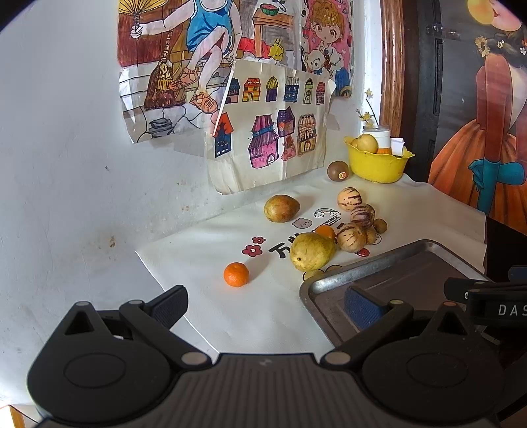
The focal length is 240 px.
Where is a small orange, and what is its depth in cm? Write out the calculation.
Pixel: (236, 272)
Endpoints: (223, 274), (249, 274)
Apparent span = 249 - 223 = 26 px
Physical span ≈ 3.4 cm
Depth = focal length · physical span / apparent span = 240 · 3.4 / 26 = 31.4 cm
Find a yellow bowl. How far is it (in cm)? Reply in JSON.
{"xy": [374, 167], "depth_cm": 60.0}
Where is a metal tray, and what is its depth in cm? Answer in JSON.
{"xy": [412, 272], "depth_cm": 33.5}
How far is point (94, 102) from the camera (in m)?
0.244
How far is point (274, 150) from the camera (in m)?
0.513
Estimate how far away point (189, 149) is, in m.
0.390
